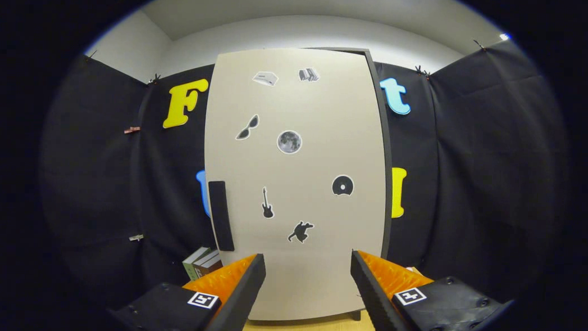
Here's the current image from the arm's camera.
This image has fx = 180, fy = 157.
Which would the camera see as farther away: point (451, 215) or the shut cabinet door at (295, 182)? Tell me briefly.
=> point (451, 215)
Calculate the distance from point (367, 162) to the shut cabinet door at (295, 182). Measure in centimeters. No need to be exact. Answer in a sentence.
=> My estimate is 16 cm.
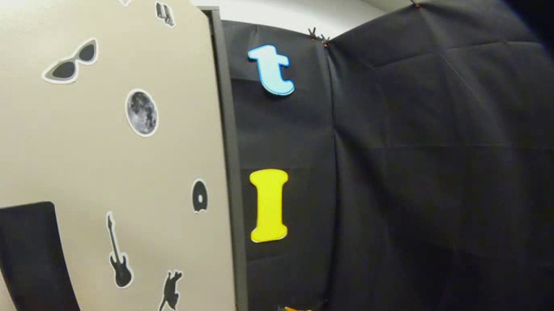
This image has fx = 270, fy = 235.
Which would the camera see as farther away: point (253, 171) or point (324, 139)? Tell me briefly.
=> point (324, 139)
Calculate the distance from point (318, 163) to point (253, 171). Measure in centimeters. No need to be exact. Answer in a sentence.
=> My estimate is 35 cm.
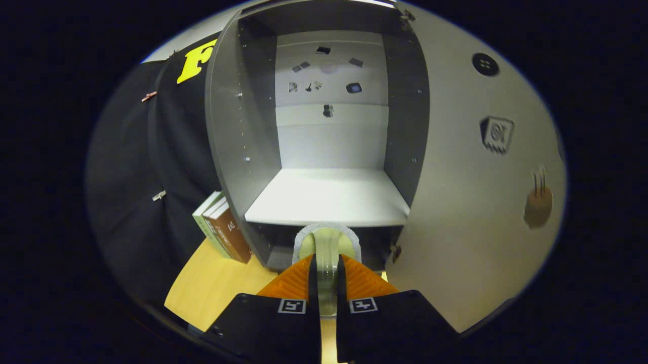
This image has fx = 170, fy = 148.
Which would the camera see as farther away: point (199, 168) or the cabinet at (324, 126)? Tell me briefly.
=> point (199, 168)
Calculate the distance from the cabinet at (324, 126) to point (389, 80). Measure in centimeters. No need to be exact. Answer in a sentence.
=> My estimate is 27 cm.
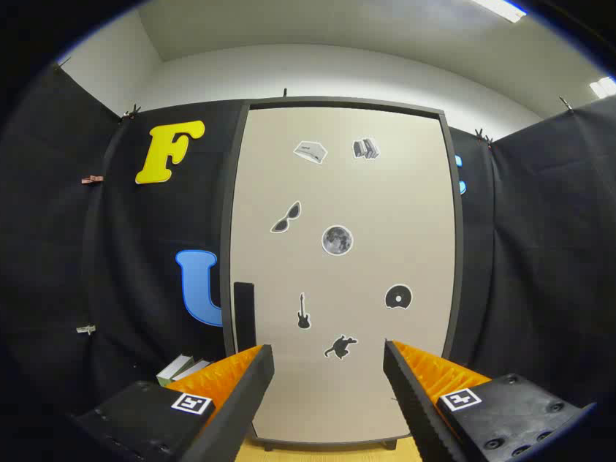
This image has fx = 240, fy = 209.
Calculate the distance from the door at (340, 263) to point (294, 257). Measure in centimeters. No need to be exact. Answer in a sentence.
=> My estimate is 6 cm.
